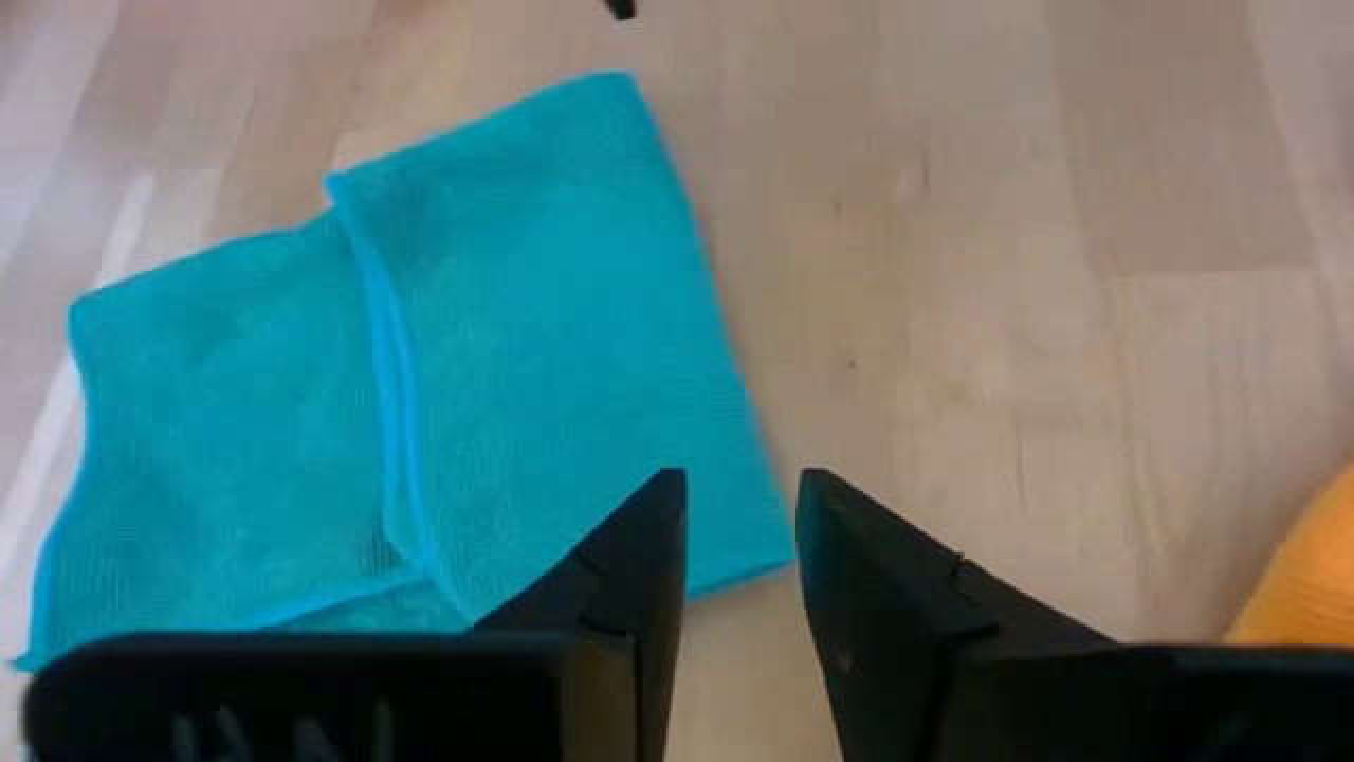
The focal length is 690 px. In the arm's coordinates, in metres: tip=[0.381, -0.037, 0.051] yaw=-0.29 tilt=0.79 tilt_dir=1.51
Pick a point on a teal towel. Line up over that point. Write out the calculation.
Teal towel: at (396, 384)
Spot straight below the gripper: (780, 562)
Offset right in the image: about -0.109 m
Offset up in the image: about 0.054 m
Image right, in the arm's axes = (cos(yaw), sin(yaw)) = (cos(-0.29), sin(-0.29)) = (0.958, -0.286)
Image up, in the arm's axes = (-sin(yaw), cos(yaw)) = (0.286, 0.958)
Move = offset right * image right + offset up * image up = -0.109 * (0.958, -0.286) + 0.054 * (0.286, 0.958) = (-0.089, 0.083) m
New position = tip + move = (0.381, -0.037) + (-0.089, 0.083) = (0.292, 0.046) m
Distance to move = sqrt((-0.089)^2 + 0.083^2) = 0.122 m
Already lined up (within 0.02 m)? 0.122 >= 0.02, so no
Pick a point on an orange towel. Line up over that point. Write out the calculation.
Orange towel: at (1300, 610)
Spot straight below the gripper: (780, 562)
Offset right in the image: about 0.093 m
Offset up in the image: about -0.015 m
Image right, in the arm's axes = (cos(yaw), sin(yaw)) = (cos(-0.29), sin(-0.29)) = (0.958, -0.286)
Image up, in the arm's axes = (-sin(yaw), cos(yaw)) = (0.286, 0.958)
Move = offset right * image right + offset up * image up = 0.093 * (0.958, -0.286) + (-0.015) * (0.286, 0.958) = (0.085, -0.041) m
New position = tip + move = (0.381, -0.037) + (0.085, -0.041) = (0.466, -0.078) m
Distance to move = sqrt(0.085^2 + (-0.041)^2) = 0.094 m
Already lined up (within 0.02 m)? 0.094 >= 0.02, so no
